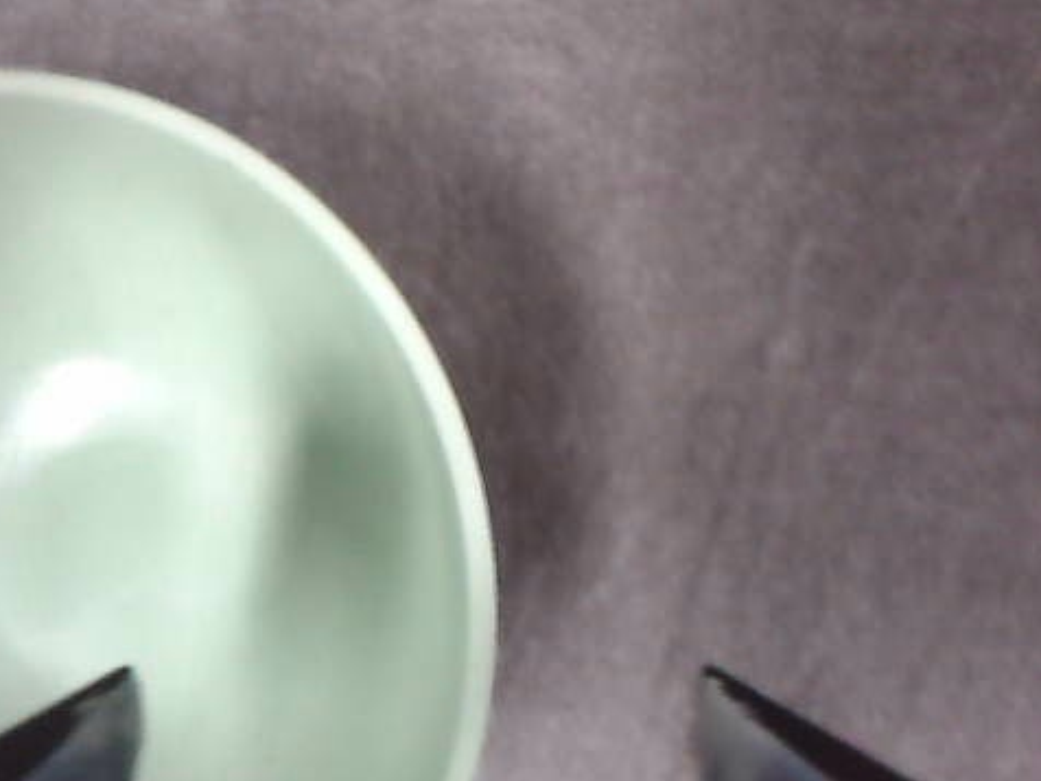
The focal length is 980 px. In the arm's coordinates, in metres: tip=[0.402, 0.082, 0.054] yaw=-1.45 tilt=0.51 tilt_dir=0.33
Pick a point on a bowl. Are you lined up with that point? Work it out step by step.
Bowl: pixel (75, 401)
Spot straight below the gripper: (418, 692)
Error right in the image ≈ -0.065 m
Error up in the image ≈ 0.048 m
Image right, in the arm's axes = (cos(yaw), sin(yaw)) = (cos(-1.45), sin(-1.45)) = (0.121, -0.993)
Image up, in the arm's axes = (-sin(yaw), cos(yaw)) = (0.993, 0.121)
Move = error right × image right + error up × image up = -0.065 × (0.121, -0.993) + 0.048 × (0.993, 0.121) = (0.040, 0.070) m
New position = tip + move = (0.402, 0.082) + (0.040, 0.070) = (0.442, 0.152) m
Length of the move = √(0.040² + 0.070²) = 0.081 m
Lined up (within 0.02 m)? 0.081 ≥ 0.02, so no
